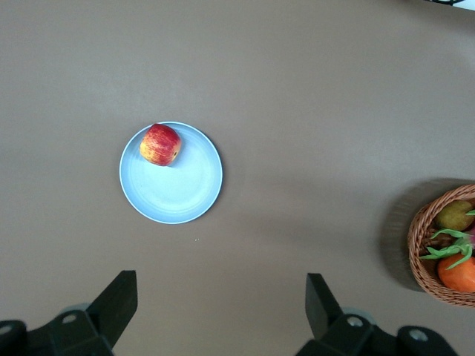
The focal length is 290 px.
1. Please report the left/right offset of the blue plate @ (174, 189) from the gripper. Give it in cm.
12.2 cm to the left
2. How far is the blue plate @ (174, 189) in front of your fingers, counting only the direction they point (cm)?
41.9 cm
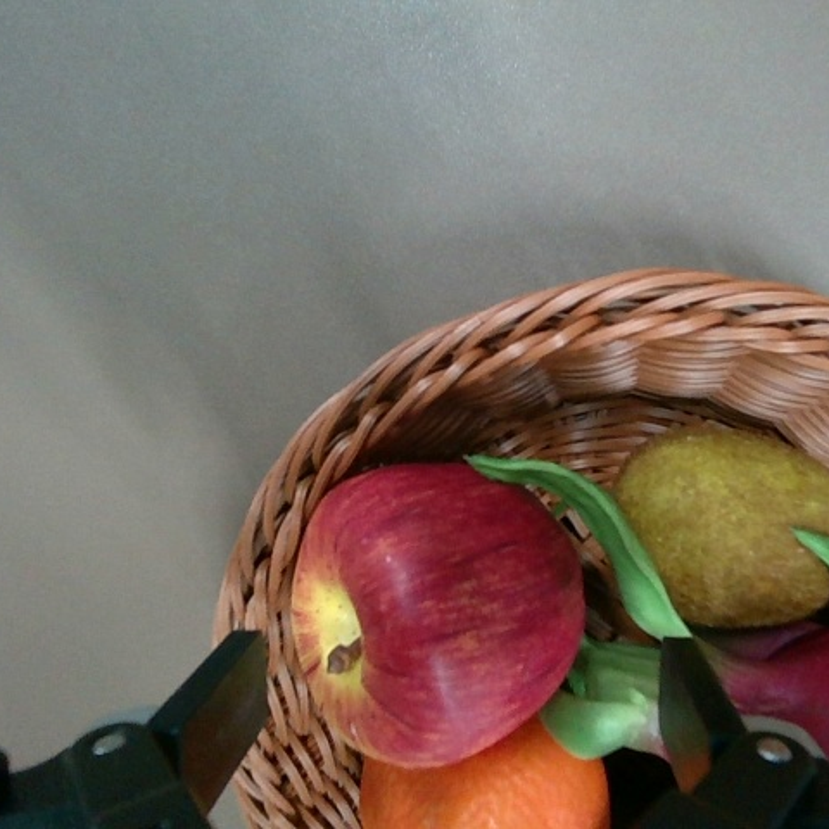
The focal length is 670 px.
3. Please report the left/right offset of the orange @ (486, 779) from the gripper. Give it in cm.
0.5 cm to the right
